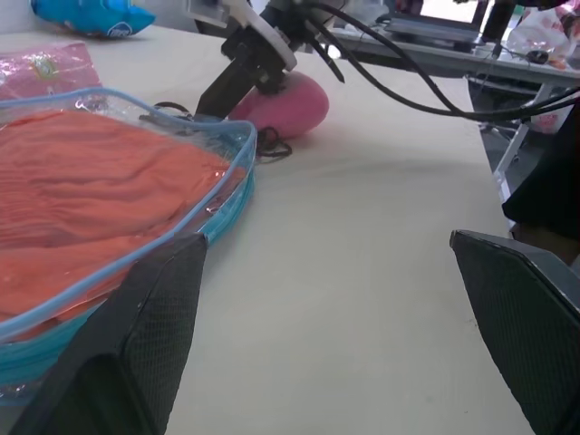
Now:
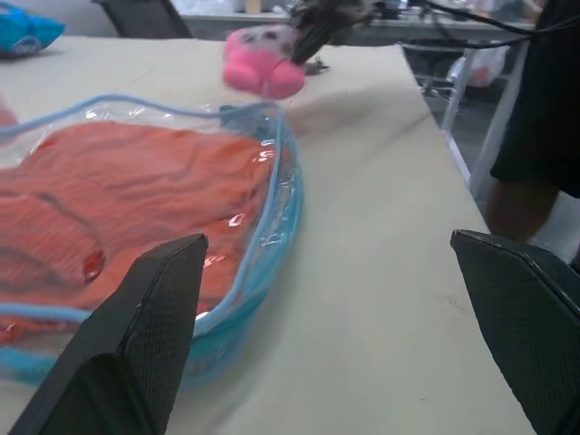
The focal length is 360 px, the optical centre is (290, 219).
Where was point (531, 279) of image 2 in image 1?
on the gripper
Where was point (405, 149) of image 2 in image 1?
[450, 180]
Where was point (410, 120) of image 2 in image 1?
[461, 154]
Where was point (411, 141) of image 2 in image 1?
[457, 174]
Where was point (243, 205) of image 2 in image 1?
moved
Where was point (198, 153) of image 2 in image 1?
moved
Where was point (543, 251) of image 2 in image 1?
on the gripper
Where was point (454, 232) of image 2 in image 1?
on the gripper
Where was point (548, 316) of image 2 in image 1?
on the gripper
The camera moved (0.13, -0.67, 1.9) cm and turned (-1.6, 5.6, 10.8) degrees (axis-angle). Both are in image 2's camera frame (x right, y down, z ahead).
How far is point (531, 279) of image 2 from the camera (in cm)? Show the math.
Same point in image 1: it moves with the camera, so can't triangulate
Estimated depth ≈ 6.8 cm
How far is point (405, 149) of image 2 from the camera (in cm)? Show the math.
Same point in image 1: (450, 180)
Lens distortion: small
Without the rotation = (450, 180) rotated by (1.6, -5.6, -10.8) degrees = (400, 146)
Shift in x = 400 - 405 = -5 px, too small to triangulate
Estimated depth ≈ 33.0 cm
